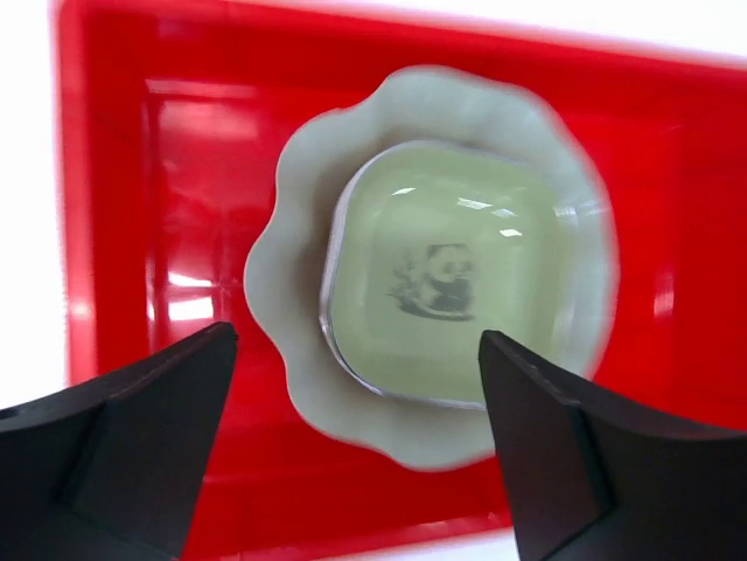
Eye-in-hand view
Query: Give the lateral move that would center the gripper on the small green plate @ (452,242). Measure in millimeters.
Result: 55 millimeters to the right
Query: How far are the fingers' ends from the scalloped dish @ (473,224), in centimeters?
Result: 17.0 centimeters
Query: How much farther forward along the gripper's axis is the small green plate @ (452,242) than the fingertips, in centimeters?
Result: 12.6 centimeters
